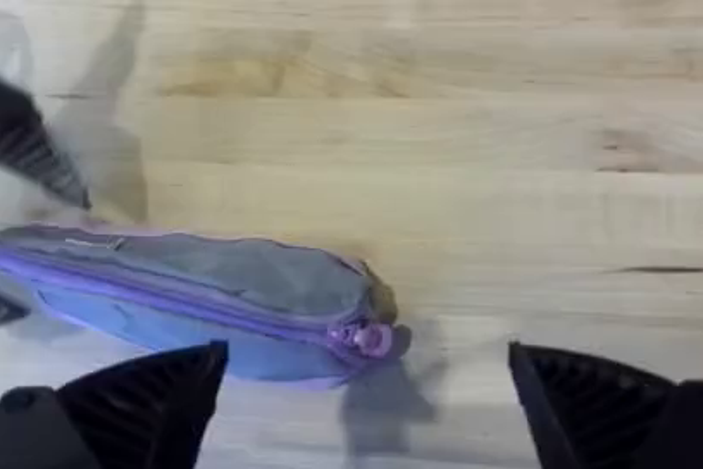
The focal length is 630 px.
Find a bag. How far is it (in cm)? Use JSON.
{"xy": [176, 290], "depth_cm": 31.6}
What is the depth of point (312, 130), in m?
0.410
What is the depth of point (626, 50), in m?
0.386
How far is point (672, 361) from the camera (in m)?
0.365
